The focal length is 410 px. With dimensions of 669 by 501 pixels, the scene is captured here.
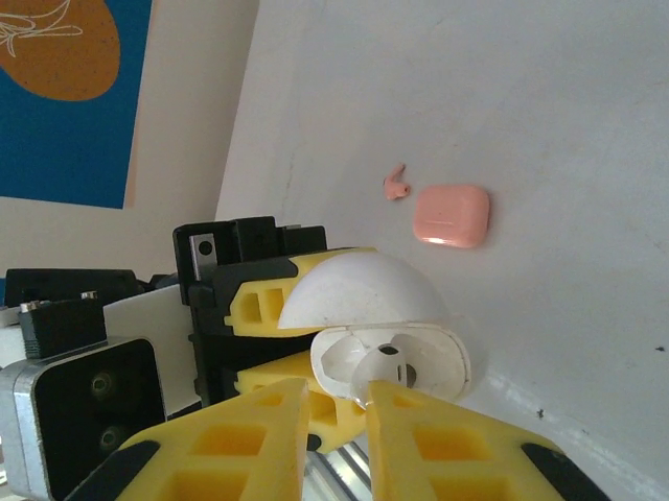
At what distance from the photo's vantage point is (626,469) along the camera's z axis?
0.710 feet

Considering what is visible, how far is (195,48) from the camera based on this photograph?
0.631 m

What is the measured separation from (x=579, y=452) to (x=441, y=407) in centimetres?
21.9

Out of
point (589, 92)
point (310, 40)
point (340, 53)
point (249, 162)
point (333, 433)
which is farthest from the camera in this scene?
point (249, 162)

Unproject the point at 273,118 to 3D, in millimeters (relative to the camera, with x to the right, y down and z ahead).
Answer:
(-78, -174, 538)

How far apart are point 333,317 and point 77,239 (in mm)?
666

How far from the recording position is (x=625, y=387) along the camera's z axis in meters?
0.218

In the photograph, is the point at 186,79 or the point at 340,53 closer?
the point at 340,53

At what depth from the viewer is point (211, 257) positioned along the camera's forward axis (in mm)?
176

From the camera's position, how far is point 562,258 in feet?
0.812

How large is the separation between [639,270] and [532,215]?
0.067 meters

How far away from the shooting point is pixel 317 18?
47.2cm

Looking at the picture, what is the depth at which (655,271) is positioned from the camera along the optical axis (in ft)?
0.693

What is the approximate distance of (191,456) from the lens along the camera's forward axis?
0.060m

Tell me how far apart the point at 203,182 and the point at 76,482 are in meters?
0.638

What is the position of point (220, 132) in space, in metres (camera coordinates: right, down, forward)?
(-0.191, -0.202, 0.697)

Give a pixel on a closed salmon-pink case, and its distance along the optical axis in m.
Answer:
(452, 215), 0.290 m

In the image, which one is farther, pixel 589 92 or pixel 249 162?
pixel 249 162

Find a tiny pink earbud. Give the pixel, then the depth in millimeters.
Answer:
(396, 186), 346 millimeters
